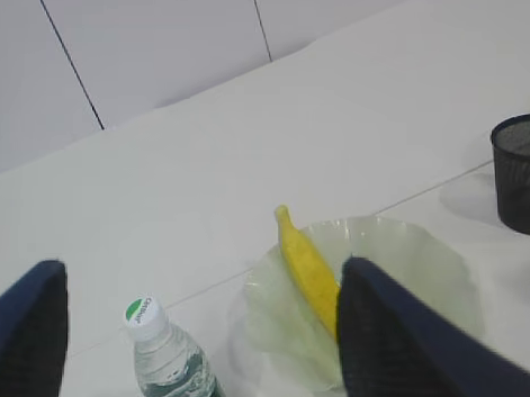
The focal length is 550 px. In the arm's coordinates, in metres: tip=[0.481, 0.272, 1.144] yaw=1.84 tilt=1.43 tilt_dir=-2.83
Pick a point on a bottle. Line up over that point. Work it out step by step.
Bottle: pixel (181, 389)
Where the gripper would land: below the image
Error right in the image ≈ -0.091 m
Error up in the image ≈ 0.199 m
Image right, in the arm's axes = (cos(yaw), sin(yaw)) = (cos(1.84), sin(1.84)) = (-0.266, 0.964)
Image up, in the arm's axes = (-sin(yaw), cos(yaw)) = (-0.964, -0.266)
Move = error right · image right + error up · image up = -0.091 · (-0.266, 0.964) + 0.199 · (-0.964, -0.266) = (-0.168, -0.141) m
New position = tip + move = (0.481, 0.272) + (-0.168, -0.141) = (0.313, 0.131) m
Distance to move = √((-0.168)² + (-0.141)²) = 0.219 m
Lined up already (within 0.02 m)? 0.219 ≥ 0.02, so no
